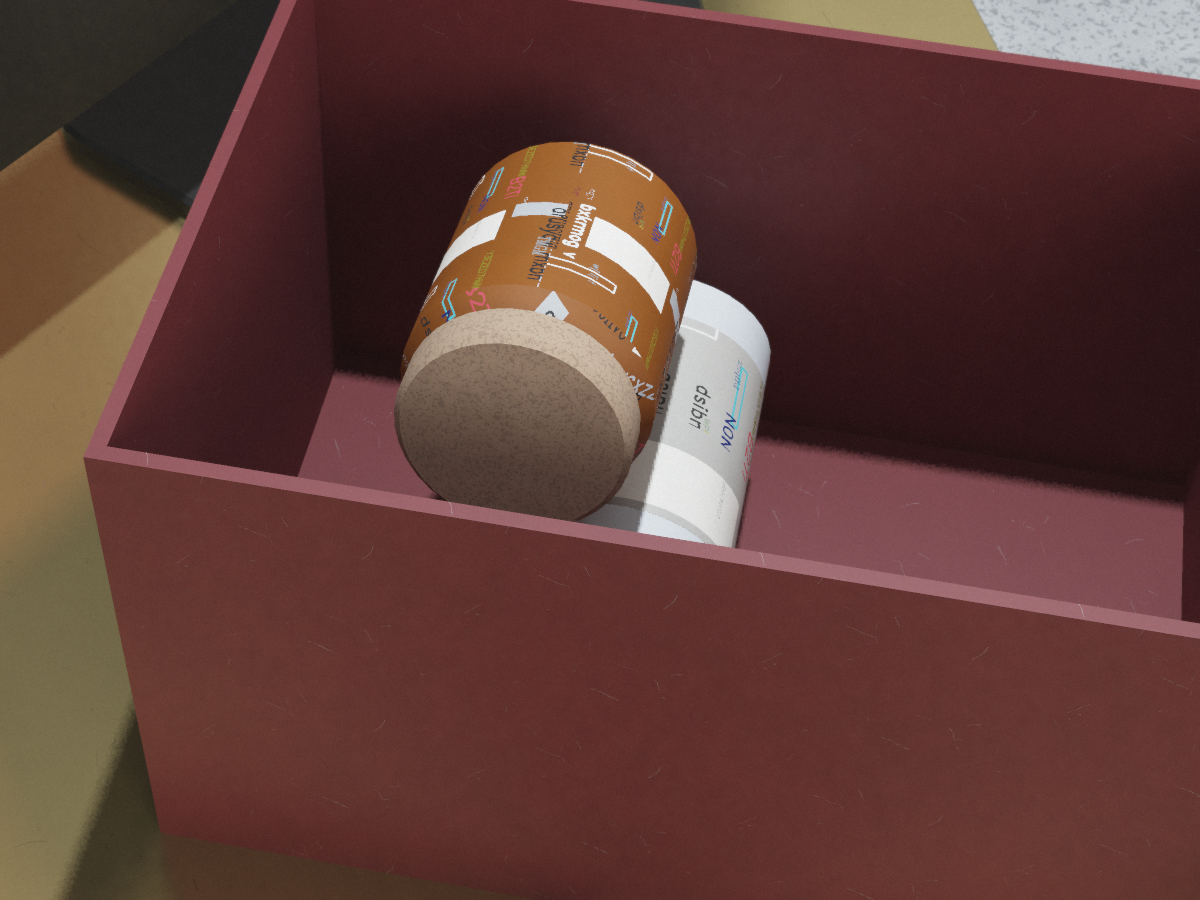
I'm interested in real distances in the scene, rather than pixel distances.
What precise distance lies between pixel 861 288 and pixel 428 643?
222mm

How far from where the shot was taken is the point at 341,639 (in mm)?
596

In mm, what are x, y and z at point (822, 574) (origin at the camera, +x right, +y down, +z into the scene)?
(52, 29, 543)

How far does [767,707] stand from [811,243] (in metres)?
0.198

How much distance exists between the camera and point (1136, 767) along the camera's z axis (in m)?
0.576

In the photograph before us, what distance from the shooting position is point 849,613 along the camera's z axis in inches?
21.68

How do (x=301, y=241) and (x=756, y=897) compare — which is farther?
(x=301, y=241)

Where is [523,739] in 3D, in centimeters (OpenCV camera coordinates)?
(-2.0, 7.6, 61.6)

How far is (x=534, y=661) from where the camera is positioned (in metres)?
0.588

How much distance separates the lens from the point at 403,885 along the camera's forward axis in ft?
2.226

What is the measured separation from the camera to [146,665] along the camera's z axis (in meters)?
0.622

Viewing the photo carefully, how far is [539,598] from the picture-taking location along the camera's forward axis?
1.864 ft

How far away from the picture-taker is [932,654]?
1.826 feet

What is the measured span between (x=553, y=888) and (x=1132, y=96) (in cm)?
28.1

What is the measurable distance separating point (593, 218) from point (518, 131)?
9.4 centimetres

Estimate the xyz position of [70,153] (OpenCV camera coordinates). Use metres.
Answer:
(-0.199, -0.111, 0.878)

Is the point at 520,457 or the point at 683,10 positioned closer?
the point at 520,457

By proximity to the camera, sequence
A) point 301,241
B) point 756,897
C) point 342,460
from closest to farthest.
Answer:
point 756,897
point 301,241
point 342,460

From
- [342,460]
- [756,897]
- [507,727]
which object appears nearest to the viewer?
[507,727]

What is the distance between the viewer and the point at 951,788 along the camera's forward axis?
0.597 m

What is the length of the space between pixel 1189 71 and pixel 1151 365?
1.738 m

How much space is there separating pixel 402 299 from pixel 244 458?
10.9 cm
